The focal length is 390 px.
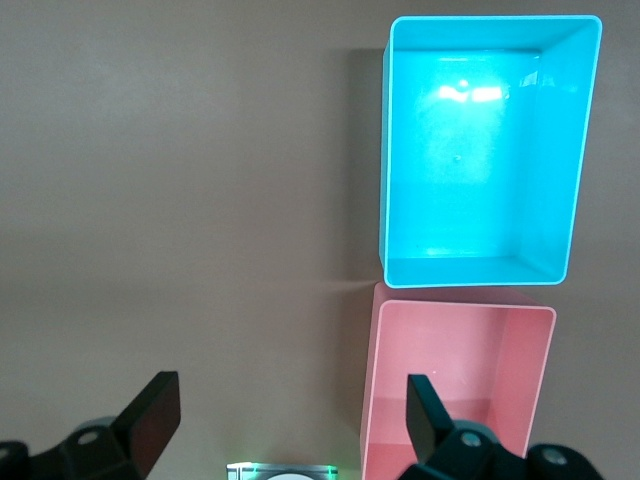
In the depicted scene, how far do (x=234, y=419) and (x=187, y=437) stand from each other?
8.5cm

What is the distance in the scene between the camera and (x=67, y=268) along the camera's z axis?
553 mm

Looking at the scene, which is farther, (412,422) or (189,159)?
(189,159)

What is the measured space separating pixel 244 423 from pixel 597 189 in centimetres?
63.3

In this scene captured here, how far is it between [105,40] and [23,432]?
61.2cm

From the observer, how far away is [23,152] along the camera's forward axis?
0.52 metres

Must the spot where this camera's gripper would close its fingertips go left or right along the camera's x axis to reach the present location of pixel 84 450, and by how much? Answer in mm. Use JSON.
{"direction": "left", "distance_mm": 51}

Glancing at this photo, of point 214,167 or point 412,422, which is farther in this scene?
point 214,167

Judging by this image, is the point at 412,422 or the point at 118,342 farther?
the point at 118,342

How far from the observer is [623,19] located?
491 millimetres

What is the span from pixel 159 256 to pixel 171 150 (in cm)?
15.1

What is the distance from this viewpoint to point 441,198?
1.779ft

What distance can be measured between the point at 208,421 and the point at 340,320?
27.4 cm

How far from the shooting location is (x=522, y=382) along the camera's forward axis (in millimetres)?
529

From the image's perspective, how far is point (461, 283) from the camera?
0.47 meters

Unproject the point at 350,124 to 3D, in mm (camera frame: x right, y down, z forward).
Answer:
(37, -156, 514)

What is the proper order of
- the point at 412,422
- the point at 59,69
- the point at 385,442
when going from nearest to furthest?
the point at 412,422 → the point at 59,69 → the point at 385,442

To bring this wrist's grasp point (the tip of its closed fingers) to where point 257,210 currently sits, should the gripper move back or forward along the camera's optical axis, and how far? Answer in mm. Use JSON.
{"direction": "forward", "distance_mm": 373}

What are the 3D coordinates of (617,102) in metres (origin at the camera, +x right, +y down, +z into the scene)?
(0.393, -0.186, 0.511)

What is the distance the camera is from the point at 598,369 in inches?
23.28

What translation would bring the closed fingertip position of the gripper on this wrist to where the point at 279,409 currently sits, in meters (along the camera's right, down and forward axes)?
(-0.058, 0.209, 0.453)

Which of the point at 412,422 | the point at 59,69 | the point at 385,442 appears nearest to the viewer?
the point at 412,422

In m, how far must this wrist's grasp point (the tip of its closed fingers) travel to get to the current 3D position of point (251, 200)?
0.40

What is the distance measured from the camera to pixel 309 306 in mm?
575

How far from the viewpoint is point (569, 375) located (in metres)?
0.59

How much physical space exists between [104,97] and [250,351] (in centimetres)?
40.7

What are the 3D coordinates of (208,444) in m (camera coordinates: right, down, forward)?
(-0.187, 0.333, 0.630)
